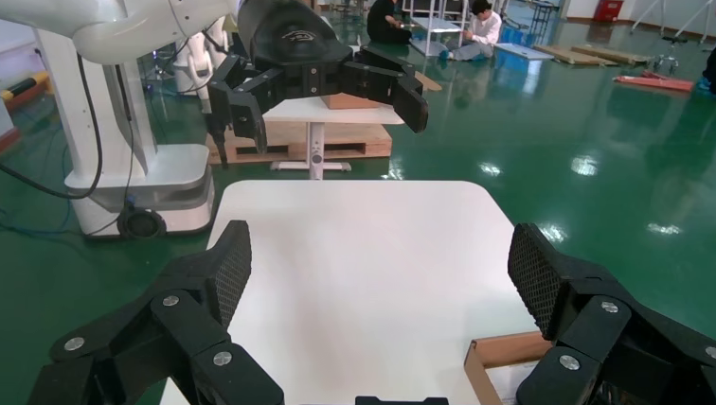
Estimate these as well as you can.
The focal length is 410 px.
Which is closer to where the photo was taken from, the spot at pixel (503, 349) or the spot at pixel (434, 287)? Use a full sentence. Comparing the spot at pixel (503, 349) and the spot at pixel (434, 287), the smaller distance from the camera belongs to the spot at pixel (503, 349).
What distance is the spot at pixel (258, 342) from the camera at? Use a full sentence. Seen from the camera, the spot at pixel (258, 342) lies at a depth of 56.8 centimetres.
Looking at this photo, is the spot at pixel (434, 205) farther from the camera than the spot at pixel (357, 323)? True or false? True
depth of the spot at pixel (471, 367)
Use a full sentence. The depth of the spot at pixel (471, 367) is 51.0 centimetres.
the spot at pixel (420, 313) further than 40 centimetres from cam
True or false? True
